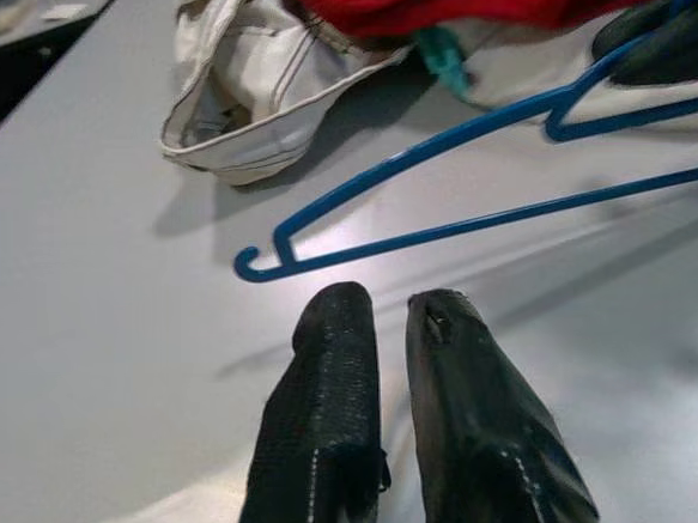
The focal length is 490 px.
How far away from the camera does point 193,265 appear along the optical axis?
1.073 feet

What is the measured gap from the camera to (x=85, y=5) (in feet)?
2.792

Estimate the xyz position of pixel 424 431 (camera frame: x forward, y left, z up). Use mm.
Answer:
(74, -12, -26)

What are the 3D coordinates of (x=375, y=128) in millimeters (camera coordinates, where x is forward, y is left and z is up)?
(366, -19, 100)

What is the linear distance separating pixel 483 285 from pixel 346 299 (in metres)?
0.178

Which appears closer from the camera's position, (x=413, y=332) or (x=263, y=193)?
(x=413, y=332)

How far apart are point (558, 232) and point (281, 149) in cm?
18.4

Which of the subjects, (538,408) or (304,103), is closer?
(538,408)

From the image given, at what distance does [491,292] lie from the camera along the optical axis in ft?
0.815

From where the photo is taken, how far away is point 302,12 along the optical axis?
363 mm

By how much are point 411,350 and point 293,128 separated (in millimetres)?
264

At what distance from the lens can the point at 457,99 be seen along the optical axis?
35.9cm

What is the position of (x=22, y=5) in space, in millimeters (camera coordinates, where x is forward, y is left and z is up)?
(942, 643, 505)

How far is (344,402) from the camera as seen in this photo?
6.3 centimetres

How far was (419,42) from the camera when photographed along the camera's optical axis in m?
0.352

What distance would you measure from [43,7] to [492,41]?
3.087 feet

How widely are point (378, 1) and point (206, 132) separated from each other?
152 mm

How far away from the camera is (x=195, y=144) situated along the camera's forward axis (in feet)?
1.116

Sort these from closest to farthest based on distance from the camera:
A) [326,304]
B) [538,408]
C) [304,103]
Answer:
[538,408], [326,304], [304,103]

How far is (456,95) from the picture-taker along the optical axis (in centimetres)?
35.9

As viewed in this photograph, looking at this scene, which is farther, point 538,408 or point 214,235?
point 214,235

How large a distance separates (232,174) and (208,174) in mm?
61

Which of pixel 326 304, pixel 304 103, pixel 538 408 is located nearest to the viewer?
pixel 538 408
